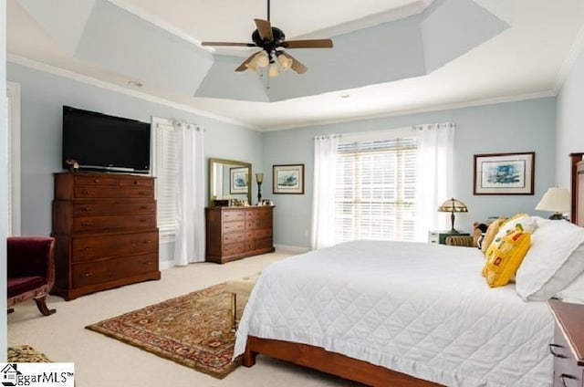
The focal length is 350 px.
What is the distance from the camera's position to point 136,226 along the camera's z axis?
14.9 ft

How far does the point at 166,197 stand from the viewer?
5.48 meters

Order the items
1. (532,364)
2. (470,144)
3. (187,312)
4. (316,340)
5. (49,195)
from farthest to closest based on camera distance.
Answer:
(470,144), (49,195), (187,312), (316,340), (532,364)

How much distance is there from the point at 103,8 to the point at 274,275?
3138mm

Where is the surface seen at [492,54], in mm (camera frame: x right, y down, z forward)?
(2029, -1410, 3529)

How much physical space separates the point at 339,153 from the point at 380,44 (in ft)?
9.03

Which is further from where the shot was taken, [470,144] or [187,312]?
[470,144]

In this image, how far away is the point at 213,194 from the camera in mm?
6316

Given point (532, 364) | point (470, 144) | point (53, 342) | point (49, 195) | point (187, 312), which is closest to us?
point (532, 364)

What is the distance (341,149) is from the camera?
261 inches

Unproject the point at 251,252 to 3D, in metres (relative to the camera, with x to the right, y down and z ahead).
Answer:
(-0.77, 1.11, 6.57)

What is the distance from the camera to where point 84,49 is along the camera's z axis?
3.68 metres

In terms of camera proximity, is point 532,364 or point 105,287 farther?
point 105,287

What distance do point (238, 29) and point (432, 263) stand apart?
10.7 ft

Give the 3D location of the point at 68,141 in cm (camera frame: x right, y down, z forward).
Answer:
(-263, -62, 410)

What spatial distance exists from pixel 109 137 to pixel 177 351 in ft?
10.1

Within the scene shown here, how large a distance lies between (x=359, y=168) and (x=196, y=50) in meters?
3.44

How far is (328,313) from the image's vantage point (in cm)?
213

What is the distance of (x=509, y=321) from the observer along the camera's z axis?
1644 millimetres

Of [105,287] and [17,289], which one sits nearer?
[17,289]

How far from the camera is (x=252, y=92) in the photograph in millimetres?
5258

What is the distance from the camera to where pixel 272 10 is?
363cm

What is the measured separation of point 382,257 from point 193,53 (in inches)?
138
